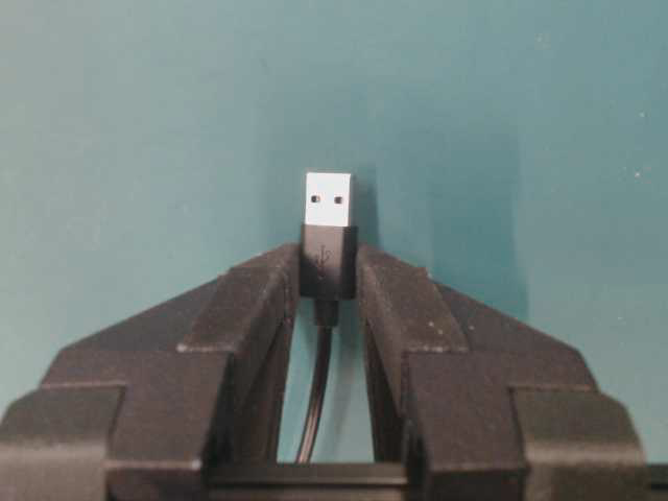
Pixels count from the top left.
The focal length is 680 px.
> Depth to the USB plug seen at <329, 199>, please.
About 6.3 in
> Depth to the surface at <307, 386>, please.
About 6.7 in
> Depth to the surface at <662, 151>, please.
About 6.2 in
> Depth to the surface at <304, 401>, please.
About 6.8 in
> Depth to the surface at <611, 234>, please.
About 6.4 in
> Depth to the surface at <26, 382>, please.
About 6.8 in
